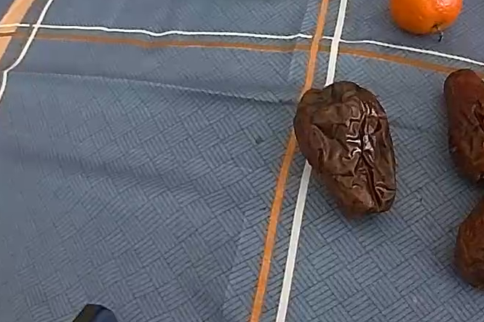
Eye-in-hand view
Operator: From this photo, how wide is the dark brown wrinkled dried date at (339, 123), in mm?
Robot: about 35 mm
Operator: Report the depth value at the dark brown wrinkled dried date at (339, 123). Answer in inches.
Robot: about 6.6 in
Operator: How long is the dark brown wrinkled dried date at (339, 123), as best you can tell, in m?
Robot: about 0.053 m
